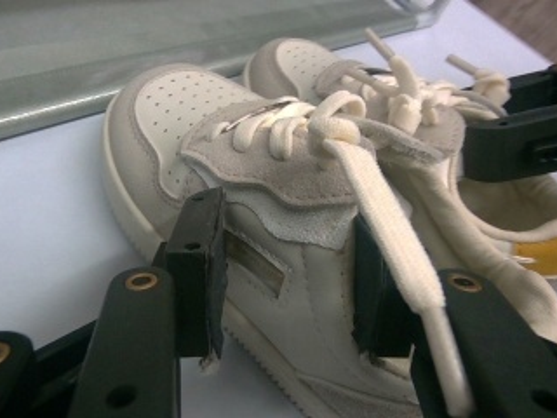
### Range to point (230, 188)? Answer in a sentence.
The distance between the lens and point (230, 188) is 9.4cm.

### Range to point (72, 223)? Answer in a sentence.
The distance between the lens and point (72, 223) is 13.2cm.

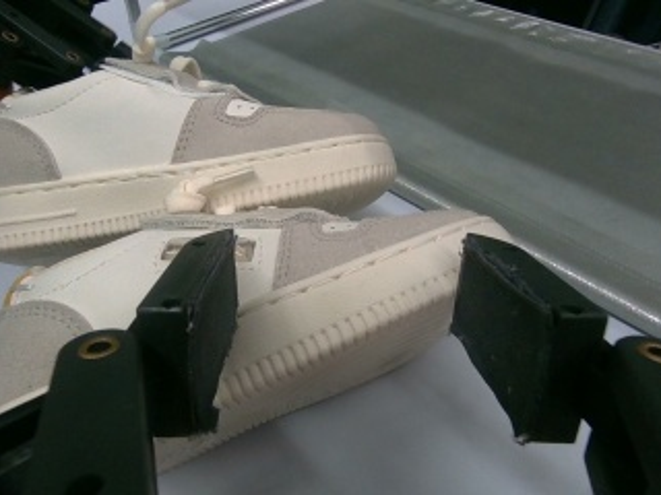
### Range to point (350, 209)? Answer in a sentence.
The distance between the lens and point (350, 209) is 18.4cm.

### Range to point (275, 190)? Answer in a sentence.
The distance between the lens and point (275, 190) is 16.2cm.

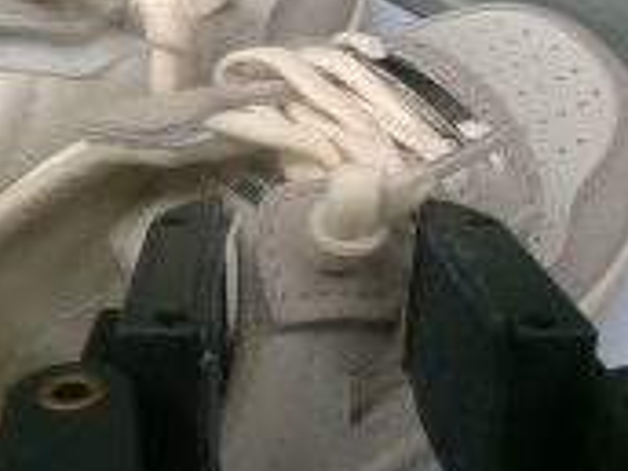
### Range to point (228, 293)? Answer in a sentence.
The distance between the lens and point (228, 293) is 9.5cm.

### Range to point (414, 45)? Answer in a sentence.
The distance between the lens and point (414, 45) is 14.6cm.

